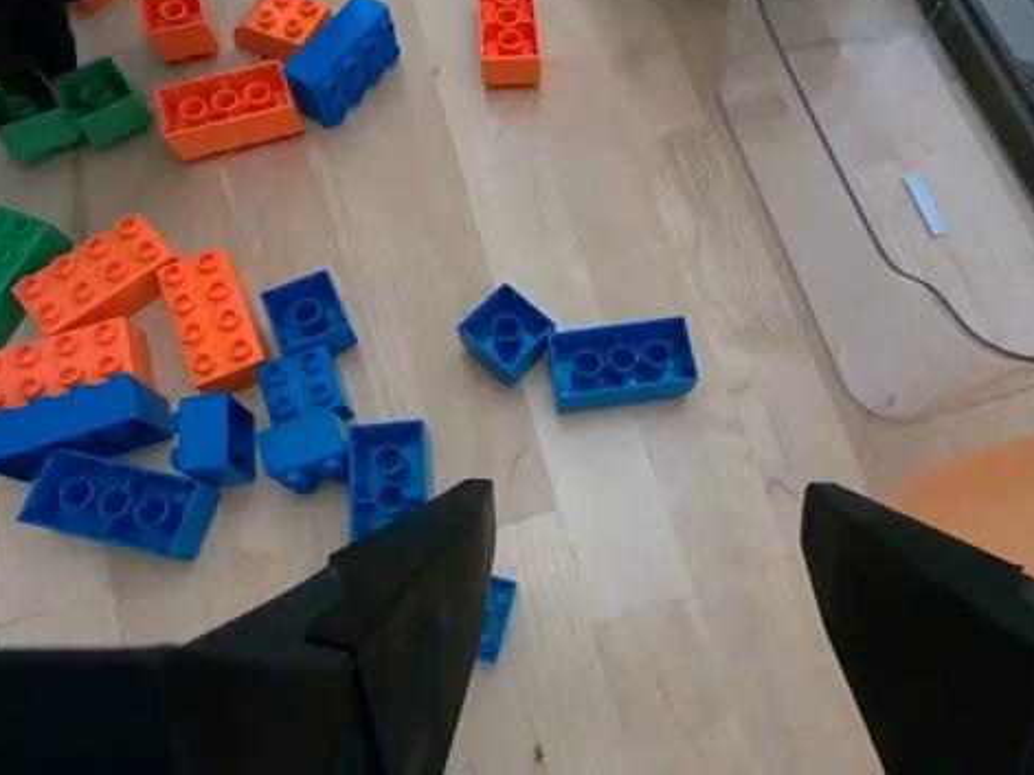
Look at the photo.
**Would tapping the blue block located at (119, 503) from the right move it closer to the middle of the image?
1. no 2. yes**
1

**If this image were split down the middle into two tiles, which tile would lack the green block located at (12, 244), right or left?
1. left 2. right**
2

**The arm nudges the orange block located at (222, 347) directly toward the green block located at (12, 244). In which image direction does the orange block located at (222, 347) move, right or left?
1. left 2. right**
1

